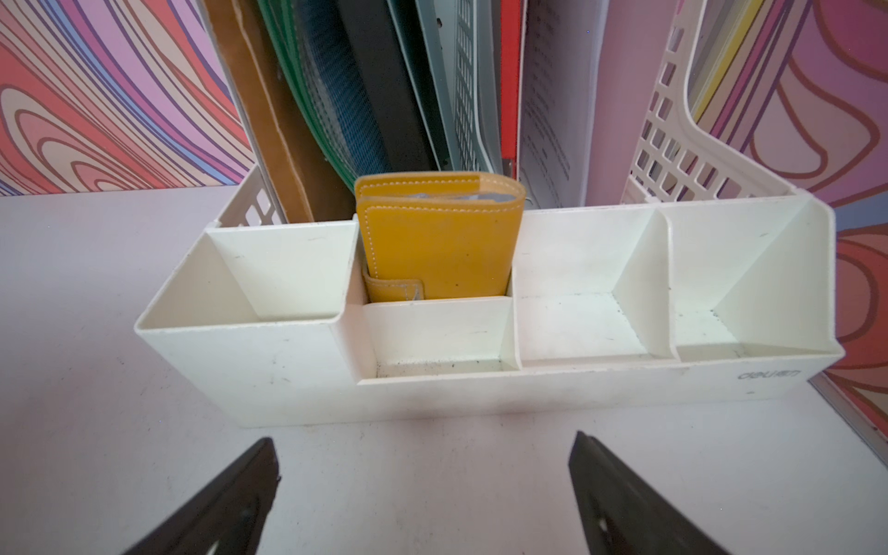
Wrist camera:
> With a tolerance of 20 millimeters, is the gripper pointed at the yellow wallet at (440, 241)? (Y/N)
N.
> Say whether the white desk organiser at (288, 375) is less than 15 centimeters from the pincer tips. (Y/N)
Y.
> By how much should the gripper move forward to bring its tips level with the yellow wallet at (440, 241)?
Approximately 2.8 inches.
